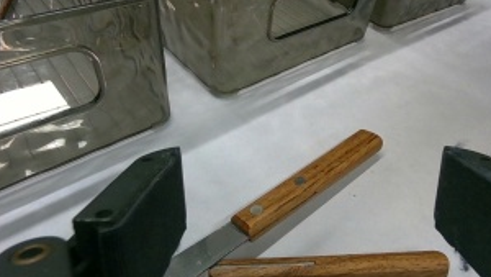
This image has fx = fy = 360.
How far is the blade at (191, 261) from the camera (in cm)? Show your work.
Physical size ≈ 1.0 cm
Endpoints: (184, 251), (199, 272)
Size in the image = sqrt((199 - 184)^2 + (272 - 251)^2) = 26 px
Distance from the camera = focal length * physical size / size in the image = 360 * 1.0 / 26 = 13.8 cm
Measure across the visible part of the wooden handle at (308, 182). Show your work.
Physical size ≈ 1.4 cm
Endpoints: (299, 170), (316, 194)
Size in the image = sqrt((316 - 299)^2 + (194 - 170)^2) = 29 px
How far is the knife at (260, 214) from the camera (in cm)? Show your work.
Physical size ≈ 1.4 cm
Endpoints: (252, 202), (269, 228)
Size in the image = sqrt((269 - 252)^2 + (228 - 202)^2) = 31 px
Distance from the camera = focal length * physical size / size in the image = 360 * 1.4 / 31 = 16.3 cm
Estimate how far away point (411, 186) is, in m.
0.194
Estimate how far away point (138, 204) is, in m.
0.071
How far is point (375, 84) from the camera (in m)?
0.256
